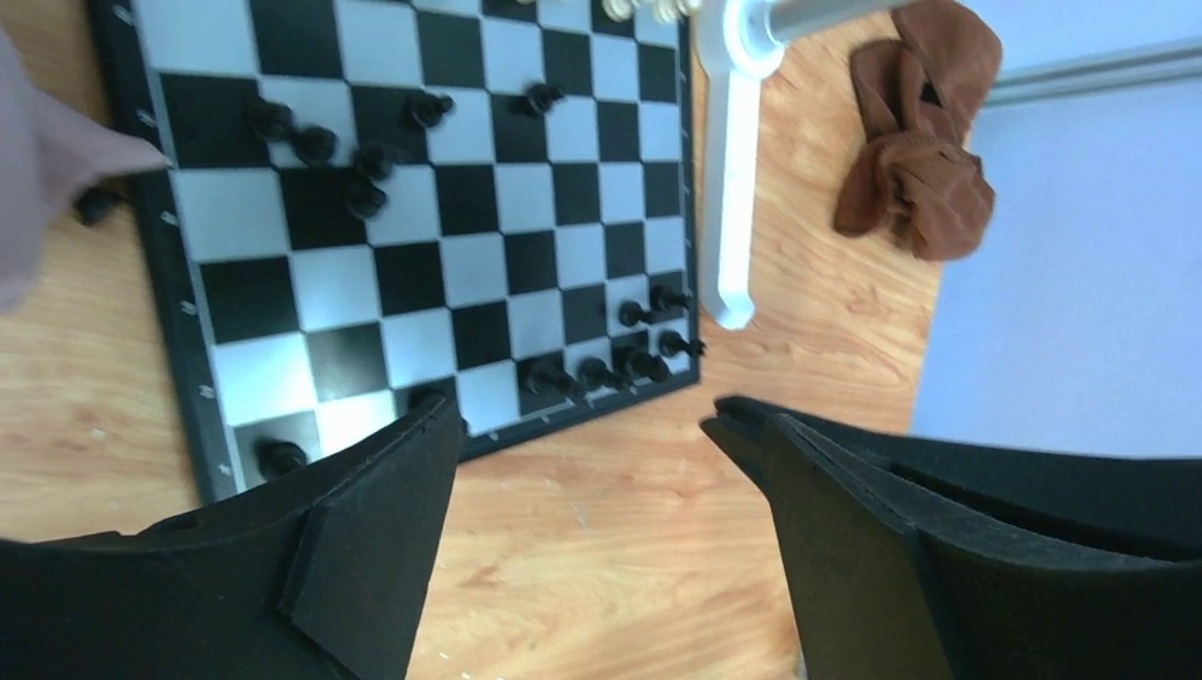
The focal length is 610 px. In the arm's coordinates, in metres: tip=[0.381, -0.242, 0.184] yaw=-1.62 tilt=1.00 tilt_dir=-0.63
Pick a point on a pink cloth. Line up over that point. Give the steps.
Pink cloth: pixel (64, 152)
Going straight down, the gripper lands at: (382, 360)
Error right in the image ≈ -0.102 m
Error up in the image ≈ 0.072 m
Image right, in the arm's axes = (cos(yaw), sin(yaw)) = (cos(-1.62), sin(-1.62)) = (-0.049, -0.999)
Image up, in the arm's axes = (-sin(yaw), cos(yaw)) = (0.999, -0.049)
Move = error right · image right + error up · image up = -0.102 · (-0.049, -0.999) + 0.072 · (0.999, -0.049) = (0.077, 0.098) m
Goal = tip + move = (0.381, -0.242) + (0.077, 0.098) = (0.458, -0.144) m
Distance to move = √(0.077² + 0.098²) = 0.125 m
Already lined up (within 0.02 m)? 0.125 ≥ 0.02, so no
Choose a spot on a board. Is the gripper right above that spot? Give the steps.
Board: pixel (336, 312)
Going straight down, the gripper lands at: (382, 360)
Error right in the image ≈ -0.019 m
Error up in the image ≈ 0.022 m
Image right, in the arm's axes = (cos(yaw), sin(yaw)) = (cos(-1.62), sin(-1.62)) = (-0.049, -0.999)
Image up, in the arm's axes = (-sin(yaw), cos(yaw)) = (0.999, -0.049)
Move = error right · image right + error up · image up = -0.019 · (-0.049, -0.999) + 0.022 · (0.999, -0.049) = (0.023, 0.018) m
Goal = tip + move = (0.381, -0.242) + (0.023, 0.018) = (0.404, -0.224) m
Distance to move = √(0.023² + 0.018²) = 0.029 m
Lined up (within 0.02 m)? 0.029 ≥ 0.02, so no
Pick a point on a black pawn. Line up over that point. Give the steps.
Black pawn: pixel (673, 346)
Going straight down, the gripper lands at: (382, 360)
Error right in the image ≈ 0.174 m
Error up in the image ≈ 0.000 m
Image right, in the arm's axes = (cos(yaw), sin(yaw)) = (cos(-1.62), sin(-1.62)) = (-0.049, -0.999)
Image up, in the arm's axes = (-sin(yaw), cos(yaw)) = (0.999, -0.049)
Move = error right · image right + error up · image up = 0.174 · (-0.049, -0.999) + 0.000 · (0.999, -0.049) = (-0.009, -0.174) m
Goal = tip + move = (0.381, -0.242) + (-0.009, -0.174) = (0.372, -0.416) m
Distance to move = √((-0.009)² + (-0.174)²) = 0.174 m
Already lined up (within 0.02 m)? 0.174 ≥ 0.02, so no
